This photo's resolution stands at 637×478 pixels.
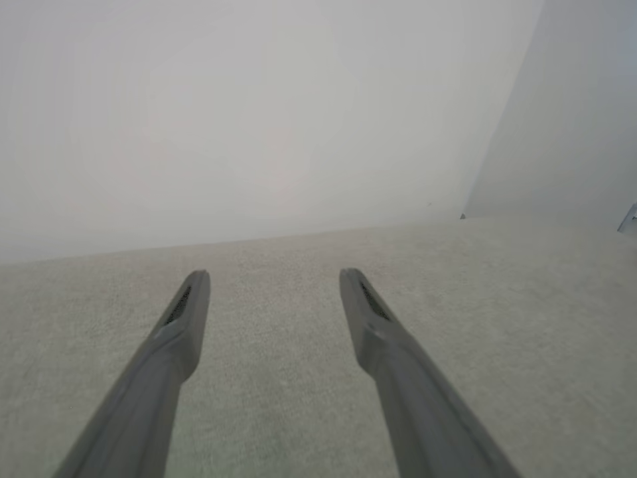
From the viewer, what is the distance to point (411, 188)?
0.648m

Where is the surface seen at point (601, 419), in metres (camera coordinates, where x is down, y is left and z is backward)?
(0.099, -0.156, -0.196)

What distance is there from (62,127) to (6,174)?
0.279 feet

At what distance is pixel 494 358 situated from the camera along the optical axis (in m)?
0.223

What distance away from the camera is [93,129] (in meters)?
0.346

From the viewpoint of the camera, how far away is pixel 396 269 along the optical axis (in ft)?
1.005

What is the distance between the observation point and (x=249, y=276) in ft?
0.882

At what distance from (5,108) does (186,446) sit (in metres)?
0.384

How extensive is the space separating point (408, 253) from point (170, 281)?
8.78 inches

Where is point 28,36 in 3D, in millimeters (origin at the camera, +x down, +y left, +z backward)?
(-200, 283, -275)

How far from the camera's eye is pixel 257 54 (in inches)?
15.53

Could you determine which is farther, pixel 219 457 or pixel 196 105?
pixel 196 105

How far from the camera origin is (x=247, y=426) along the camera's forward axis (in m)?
0.158

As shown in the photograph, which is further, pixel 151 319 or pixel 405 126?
pixel 405 126

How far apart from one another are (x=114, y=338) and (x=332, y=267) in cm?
17.7

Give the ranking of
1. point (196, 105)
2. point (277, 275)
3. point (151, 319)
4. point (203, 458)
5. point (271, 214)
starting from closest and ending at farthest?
point (203, 458) < point (151, 319) < point (277, 275) < point (196, 105) < point (271, 214)

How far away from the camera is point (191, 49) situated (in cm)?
35.5

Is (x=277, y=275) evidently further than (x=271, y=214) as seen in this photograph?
No

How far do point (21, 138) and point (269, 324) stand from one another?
351mm

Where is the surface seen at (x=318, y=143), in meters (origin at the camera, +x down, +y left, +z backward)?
(-0.146, 0.001, -0.501)

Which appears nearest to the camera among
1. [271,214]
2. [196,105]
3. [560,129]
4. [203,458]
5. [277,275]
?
[203,458]

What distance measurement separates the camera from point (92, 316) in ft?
0.674

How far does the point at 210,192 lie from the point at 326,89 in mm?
220
